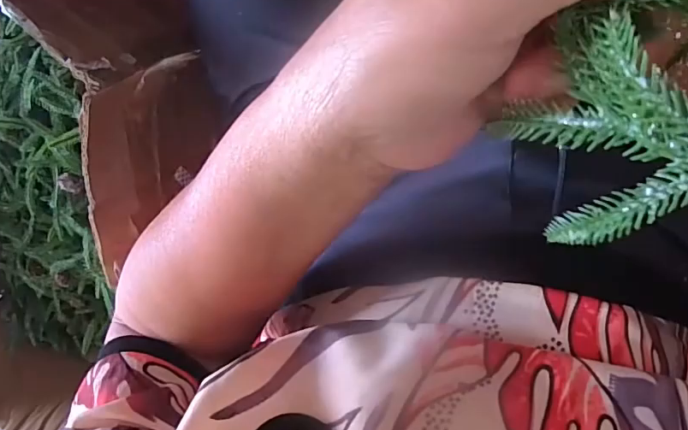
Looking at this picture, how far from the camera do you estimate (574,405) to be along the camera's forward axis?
0.592 feet

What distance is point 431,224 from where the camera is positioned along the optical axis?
29.4 centimetres

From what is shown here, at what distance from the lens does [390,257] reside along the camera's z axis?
12.06 inches

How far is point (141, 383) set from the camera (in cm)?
22.5

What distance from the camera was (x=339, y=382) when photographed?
0.194 m

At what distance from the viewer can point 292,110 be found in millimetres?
152

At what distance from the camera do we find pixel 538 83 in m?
0.139

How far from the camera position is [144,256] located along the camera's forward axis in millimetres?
244

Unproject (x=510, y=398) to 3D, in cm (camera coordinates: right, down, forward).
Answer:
(6.2, 7.0, 18.5)

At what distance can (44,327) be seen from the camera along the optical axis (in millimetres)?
807
